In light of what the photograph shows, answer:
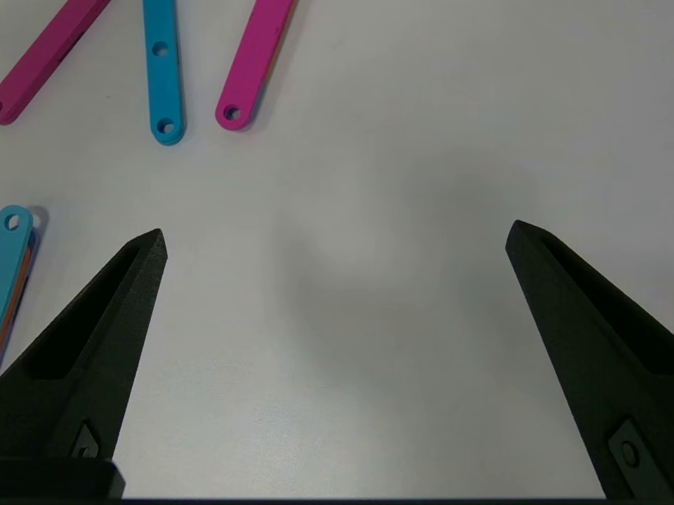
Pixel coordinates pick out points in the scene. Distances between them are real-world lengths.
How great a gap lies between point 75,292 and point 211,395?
0.311 ft

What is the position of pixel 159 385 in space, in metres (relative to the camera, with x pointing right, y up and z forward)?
(-0.091, -0.068, 0.226)

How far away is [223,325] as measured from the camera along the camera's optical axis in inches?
9.12

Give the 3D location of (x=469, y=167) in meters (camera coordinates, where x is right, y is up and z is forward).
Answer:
(0.068, 0.044, 0.245)

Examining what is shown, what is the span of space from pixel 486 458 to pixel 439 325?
0.207ft

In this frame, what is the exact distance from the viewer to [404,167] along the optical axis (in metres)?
0.247

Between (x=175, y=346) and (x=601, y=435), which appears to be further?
(x=175, y=346)

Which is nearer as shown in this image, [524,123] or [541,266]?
[541,266]

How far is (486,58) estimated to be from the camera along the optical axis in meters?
0.258

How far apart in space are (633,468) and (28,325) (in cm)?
26.8

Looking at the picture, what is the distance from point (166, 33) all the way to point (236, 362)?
0.195m

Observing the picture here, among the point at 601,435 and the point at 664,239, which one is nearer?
the point at 601,435

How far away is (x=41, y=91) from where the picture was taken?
0.267 m

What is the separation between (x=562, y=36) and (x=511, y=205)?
10.1 centimetres

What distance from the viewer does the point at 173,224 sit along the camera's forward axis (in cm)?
24.5

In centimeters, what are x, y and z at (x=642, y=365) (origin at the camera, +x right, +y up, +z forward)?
(5.1, -1.9, 8.0)

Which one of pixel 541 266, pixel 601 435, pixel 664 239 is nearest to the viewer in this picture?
pixel 601 435

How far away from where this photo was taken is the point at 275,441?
0.218m

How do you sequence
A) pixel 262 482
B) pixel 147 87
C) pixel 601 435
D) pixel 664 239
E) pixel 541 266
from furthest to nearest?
1. pixel 147 87
2. pixel 664 239
3. pixel 262 482
4. pixel 541 266
5. pixel 601 435

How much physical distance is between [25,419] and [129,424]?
174 mm

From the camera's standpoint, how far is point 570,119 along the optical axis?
0.816ft

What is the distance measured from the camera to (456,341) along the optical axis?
0.741ft

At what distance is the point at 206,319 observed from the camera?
0.763ft
